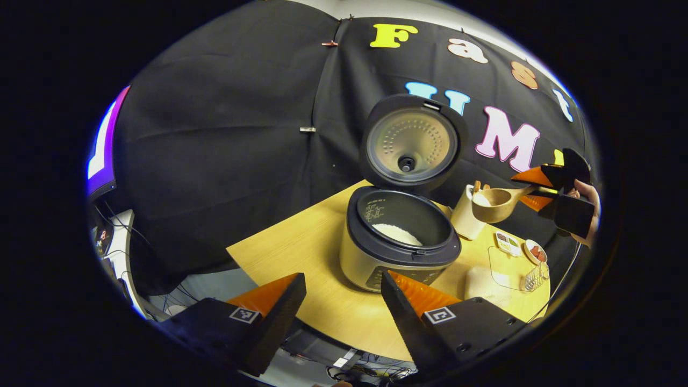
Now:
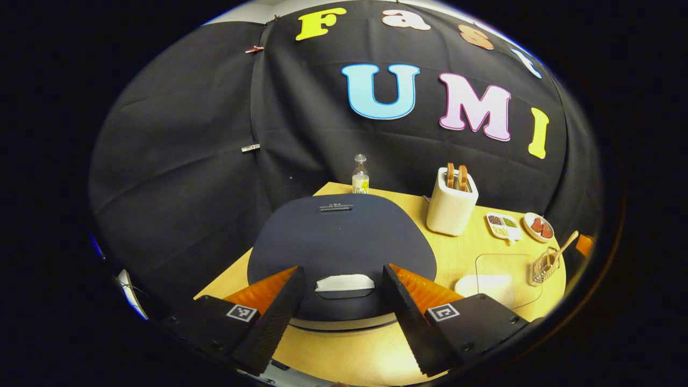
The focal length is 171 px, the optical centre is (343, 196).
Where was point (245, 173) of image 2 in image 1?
[294, 152]
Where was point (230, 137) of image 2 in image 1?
[293, 115]
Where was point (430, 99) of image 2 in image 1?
[472, 126]
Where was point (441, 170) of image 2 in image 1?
[468, 186]
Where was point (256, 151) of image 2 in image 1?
[311, 134]
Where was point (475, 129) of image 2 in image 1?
[503, 159]
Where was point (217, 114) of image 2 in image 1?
[287, 92]
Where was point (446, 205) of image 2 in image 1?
[468, 210]
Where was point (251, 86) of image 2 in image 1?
[320, 76]
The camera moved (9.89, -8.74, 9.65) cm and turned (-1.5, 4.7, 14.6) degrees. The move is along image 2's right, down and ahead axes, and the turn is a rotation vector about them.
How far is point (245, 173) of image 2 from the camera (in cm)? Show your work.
Same point in image 1: (294, 152)
Lens distortion: too large to triangulate
Estimated depth ≈ 79.8 cm
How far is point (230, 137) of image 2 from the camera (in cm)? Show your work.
Same point in image 1: (293, 115)
Lens distortion: too large to triangulate
Estimated depth ≈ 66.6 cm
